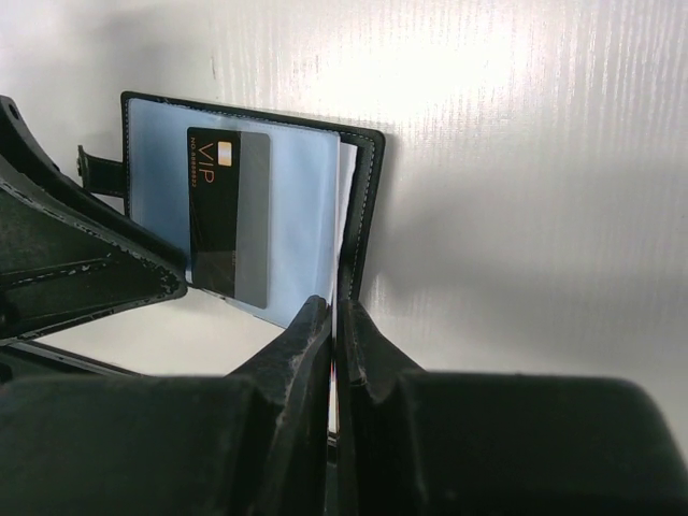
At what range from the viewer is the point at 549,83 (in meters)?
0.153

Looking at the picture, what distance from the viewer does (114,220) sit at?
20.8 cm

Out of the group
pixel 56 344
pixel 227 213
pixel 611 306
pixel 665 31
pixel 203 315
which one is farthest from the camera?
pixel 56 344

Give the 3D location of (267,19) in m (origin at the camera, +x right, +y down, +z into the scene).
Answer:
(-0.034, -0.108, 0.192)

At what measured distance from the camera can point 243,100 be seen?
207 millimetres

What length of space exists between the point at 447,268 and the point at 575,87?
8.3 centimetres

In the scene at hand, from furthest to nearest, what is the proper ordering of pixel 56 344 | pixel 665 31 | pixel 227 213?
pixel 56 344 → pixel 227 213 → pixel 665 31

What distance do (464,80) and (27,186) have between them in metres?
0.180

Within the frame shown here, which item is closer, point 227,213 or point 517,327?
point 517,327

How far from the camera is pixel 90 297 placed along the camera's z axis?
19.0 cm

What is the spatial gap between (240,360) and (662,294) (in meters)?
0.207

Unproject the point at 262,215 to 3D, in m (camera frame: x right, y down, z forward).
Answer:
(-0.037, -0.019, 0.202)

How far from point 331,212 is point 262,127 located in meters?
0.051

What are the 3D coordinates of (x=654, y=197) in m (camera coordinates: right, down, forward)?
(0.110, -0.020, 0.147)

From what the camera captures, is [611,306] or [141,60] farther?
[141,60]

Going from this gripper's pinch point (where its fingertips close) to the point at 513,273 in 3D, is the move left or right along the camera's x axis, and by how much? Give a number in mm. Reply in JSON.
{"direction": "right", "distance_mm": 73}

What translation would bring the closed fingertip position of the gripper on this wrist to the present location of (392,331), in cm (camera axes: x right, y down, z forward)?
(2.7, 1.8, 5.3)

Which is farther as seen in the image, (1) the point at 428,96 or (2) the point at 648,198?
(1) the point at 428,96

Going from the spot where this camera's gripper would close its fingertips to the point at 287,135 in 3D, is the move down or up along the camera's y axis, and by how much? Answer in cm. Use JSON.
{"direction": "up", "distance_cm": 7.1}

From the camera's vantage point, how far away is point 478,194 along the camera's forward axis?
172 millimetres

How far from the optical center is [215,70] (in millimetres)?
210

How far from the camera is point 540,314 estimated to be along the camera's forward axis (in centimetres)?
17.2

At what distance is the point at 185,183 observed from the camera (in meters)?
0.221

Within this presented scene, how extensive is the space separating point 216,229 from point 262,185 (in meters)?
0.039

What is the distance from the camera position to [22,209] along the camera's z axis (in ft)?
0.557

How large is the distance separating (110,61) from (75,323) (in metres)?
0.149

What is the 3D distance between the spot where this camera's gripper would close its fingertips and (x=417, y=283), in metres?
0.056
